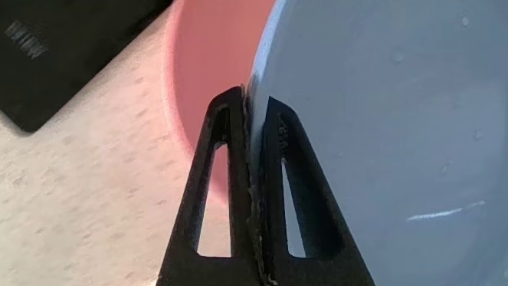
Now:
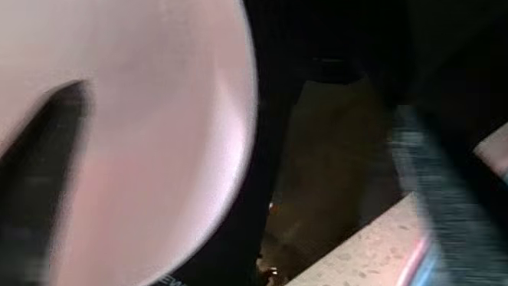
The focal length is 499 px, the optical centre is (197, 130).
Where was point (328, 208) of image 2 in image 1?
[125, 3]
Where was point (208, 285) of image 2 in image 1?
[42, 72]
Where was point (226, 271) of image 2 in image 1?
[56, 59]
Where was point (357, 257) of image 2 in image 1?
[144, 53]
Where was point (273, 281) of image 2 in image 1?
[88, 72]
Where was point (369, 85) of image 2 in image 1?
out of view
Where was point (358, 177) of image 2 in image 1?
out of view
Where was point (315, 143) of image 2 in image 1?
out of view
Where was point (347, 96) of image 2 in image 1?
out of view
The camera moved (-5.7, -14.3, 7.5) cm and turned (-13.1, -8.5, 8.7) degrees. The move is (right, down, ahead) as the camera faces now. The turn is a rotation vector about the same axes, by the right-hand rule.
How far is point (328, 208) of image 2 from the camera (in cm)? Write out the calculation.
Same point in image 1: (125, 3)
Lens distortion: small
Corrected for the turn = (125, 3) rotated by (13.1, 8.5, -8.7) degrees = (168, -117)
Shift in y = -117 − 208 = -325 px
Pixels from centre = -117 − 130 = -247 px
Depth = (focal length × move down − pixels from centre × move ahead) ÷ shift = (499 × (-14.3) − (-247) × 7.5) ÷ (-325) = (-7135.7 − (-1852.5)) ÷ (-325) = -5283.2 ÷ (-325) = 16.3 cm
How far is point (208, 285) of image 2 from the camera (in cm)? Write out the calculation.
Same point in image 1: (42, 72)
Lens distortion: small
Corrected for the turn = (42, 72) rotated by (13.1, 8.5, -8.7) degrees = (99, -25)
Shift in y = -25 − 285 = -310 px
Pixels from centre = -25 − 130 = -155 px
Depth = (focal length × move down − pixels from centre × move ahead) ÷ shift = (499 × (-14.3) − (-155) × 7.5) ÷ (-310) = (-7135.7 − (-1162.5)) ÷ (-310) = -5973.2 ÷ (-310) = 19.3 cm
